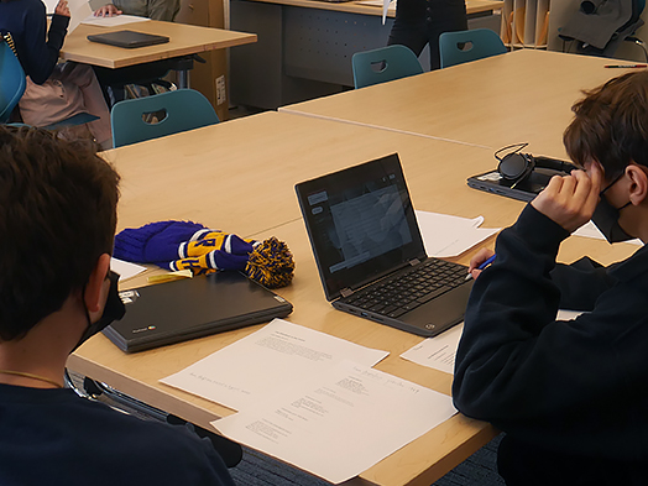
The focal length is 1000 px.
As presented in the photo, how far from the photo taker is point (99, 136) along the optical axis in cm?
457

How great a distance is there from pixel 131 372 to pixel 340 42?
15.0ft

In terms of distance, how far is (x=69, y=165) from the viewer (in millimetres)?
996

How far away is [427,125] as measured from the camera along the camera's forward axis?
9.79 feet

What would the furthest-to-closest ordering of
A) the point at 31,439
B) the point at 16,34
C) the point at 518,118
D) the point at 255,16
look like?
1. the point at 255,16
2. the point at 16,34
3. the point at 518,118
4. the point at 31,439

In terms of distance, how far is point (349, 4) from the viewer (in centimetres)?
558

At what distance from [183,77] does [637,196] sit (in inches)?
147

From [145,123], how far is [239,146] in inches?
13.2

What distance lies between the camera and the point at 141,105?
2.81 m

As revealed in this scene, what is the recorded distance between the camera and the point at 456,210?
7.23ft

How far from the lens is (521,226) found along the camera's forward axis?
1.41m

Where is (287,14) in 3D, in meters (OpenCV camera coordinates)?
(-0.22, -1.41, 6.03)

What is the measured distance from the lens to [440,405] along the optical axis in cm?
140

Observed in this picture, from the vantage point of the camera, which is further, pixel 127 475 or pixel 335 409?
pixel 335 409

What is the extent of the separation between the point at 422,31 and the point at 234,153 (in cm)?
241

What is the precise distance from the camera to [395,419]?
1.36 meters

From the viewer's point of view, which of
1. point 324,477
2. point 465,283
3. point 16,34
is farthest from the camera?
point 16,34

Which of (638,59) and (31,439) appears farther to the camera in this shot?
(638,59)

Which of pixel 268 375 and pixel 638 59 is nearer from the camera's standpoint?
pixel 268 375

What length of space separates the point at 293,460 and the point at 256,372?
25cm

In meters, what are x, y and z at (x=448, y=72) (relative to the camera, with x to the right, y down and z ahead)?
(0.48, -0.66, 3.80)

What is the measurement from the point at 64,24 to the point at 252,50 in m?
2.29

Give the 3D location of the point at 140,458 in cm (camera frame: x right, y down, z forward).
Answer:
(-17, 19, 93)
